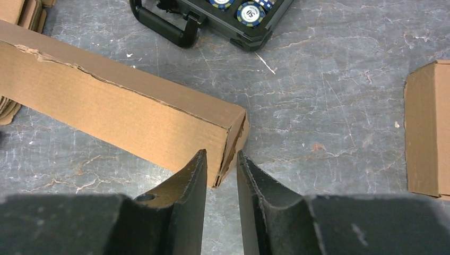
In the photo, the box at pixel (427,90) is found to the right of the gripper.
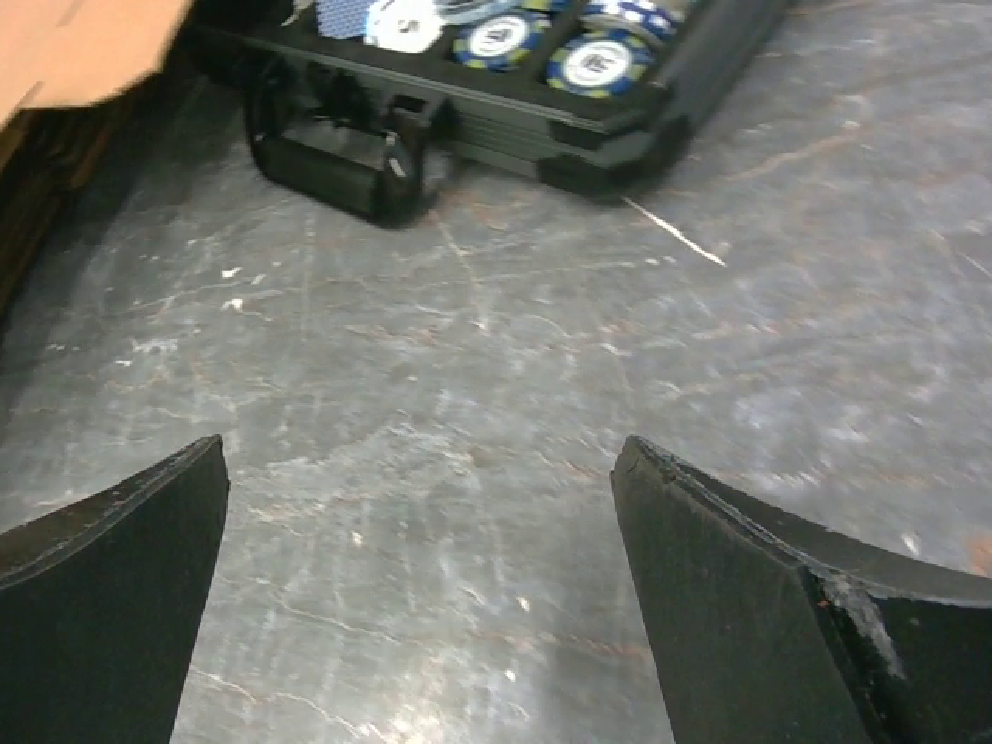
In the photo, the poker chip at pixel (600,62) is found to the right of the gripper.
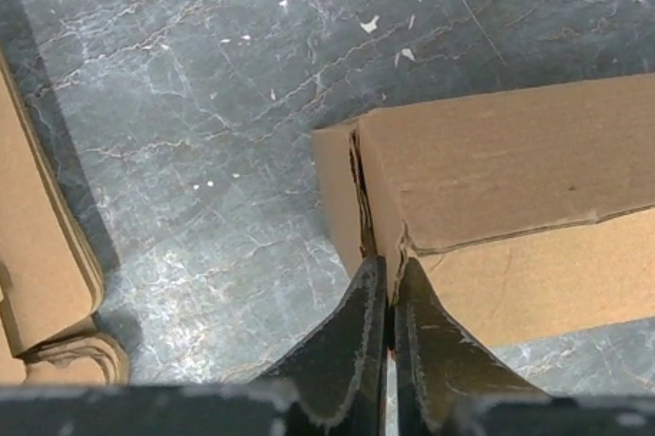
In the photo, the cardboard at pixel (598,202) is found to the right of the gripper.
